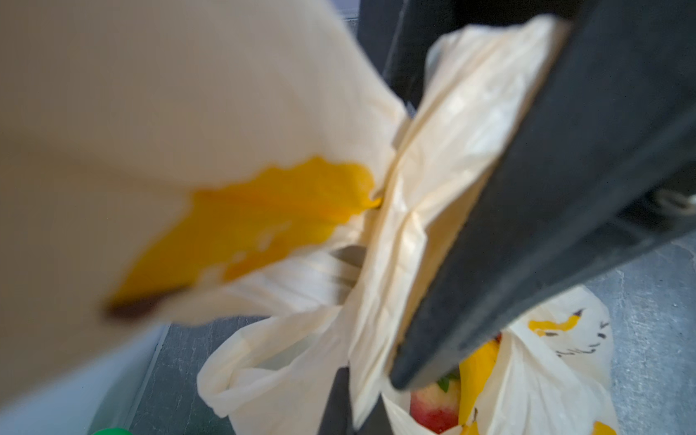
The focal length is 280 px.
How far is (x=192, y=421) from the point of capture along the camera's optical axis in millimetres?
380

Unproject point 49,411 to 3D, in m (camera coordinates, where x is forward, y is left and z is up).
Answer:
(0.349, 0.378, -0.229)

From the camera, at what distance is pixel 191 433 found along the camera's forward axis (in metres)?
0.38

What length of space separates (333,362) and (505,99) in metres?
0.09

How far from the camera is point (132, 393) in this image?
435mm

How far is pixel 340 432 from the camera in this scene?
0.06 metres

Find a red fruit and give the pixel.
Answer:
(435, 405)

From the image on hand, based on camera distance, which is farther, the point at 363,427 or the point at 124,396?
the point at 124,396

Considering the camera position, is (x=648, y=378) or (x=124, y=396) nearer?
(x=648, y=378)

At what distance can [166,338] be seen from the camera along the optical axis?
1.447 feet

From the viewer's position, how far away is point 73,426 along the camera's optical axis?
373 mm

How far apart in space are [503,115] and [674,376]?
0.36 metres

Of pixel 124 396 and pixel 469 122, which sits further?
pixel 124 396

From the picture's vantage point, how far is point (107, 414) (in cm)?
40.7

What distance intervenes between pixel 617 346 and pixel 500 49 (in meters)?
0.34

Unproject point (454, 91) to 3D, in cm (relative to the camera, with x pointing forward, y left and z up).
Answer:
(5.5, -2.1, 2.3)

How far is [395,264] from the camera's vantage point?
71 millimetres
